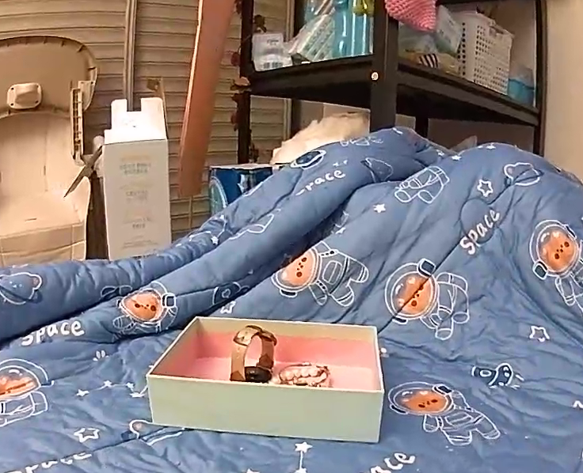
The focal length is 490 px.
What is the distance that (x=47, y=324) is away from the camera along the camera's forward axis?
0.507 m

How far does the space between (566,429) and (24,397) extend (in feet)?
1.664

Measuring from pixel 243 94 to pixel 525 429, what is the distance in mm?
1063

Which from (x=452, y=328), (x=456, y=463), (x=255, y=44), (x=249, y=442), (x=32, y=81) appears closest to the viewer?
(x=456, y=463)

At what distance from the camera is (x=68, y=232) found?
133.7 centimetres

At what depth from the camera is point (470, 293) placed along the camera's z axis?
0.554 meters

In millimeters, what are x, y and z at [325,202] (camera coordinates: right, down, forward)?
(45, -47, 659)

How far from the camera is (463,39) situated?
1.141 meters

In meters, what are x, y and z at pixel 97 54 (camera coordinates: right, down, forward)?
(-0.669, -0.673, 1.545)

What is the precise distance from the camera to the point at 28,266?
1.685 feet

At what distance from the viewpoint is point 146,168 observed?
806 mm

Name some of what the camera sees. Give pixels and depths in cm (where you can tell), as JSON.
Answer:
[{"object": "small pink-white bracelet", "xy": [303, 375]}, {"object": "black shelf rack", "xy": [385, 77], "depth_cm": 88.8}, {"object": "beige strap", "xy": [252, 353]}, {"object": "quilt", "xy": [543, 448], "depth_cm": 34.2}]

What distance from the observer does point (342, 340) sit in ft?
1.656

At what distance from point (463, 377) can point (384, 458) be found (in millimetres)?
181

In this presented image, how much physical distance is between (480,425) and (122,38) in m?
1.699

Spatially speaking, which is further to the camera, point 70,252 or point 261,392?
point 70,252

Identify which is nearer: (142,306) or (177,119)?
(142,306)

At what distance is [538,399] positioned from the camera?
1.405ft
